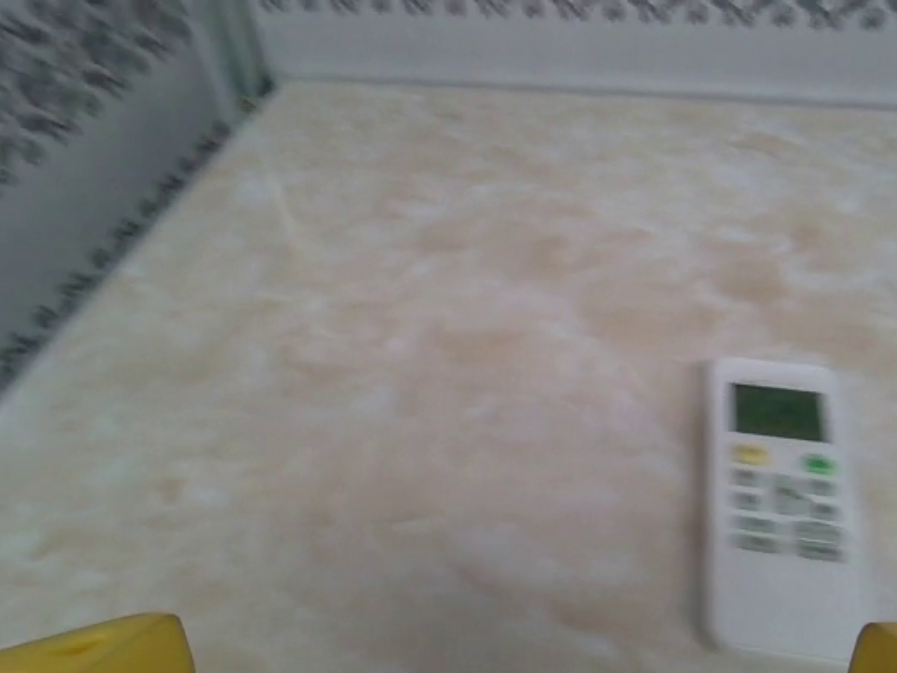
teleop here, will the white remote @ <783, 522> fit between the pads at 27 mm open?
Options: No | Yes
No
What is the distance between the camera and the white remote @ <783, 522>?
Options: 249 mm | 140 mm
249 mm
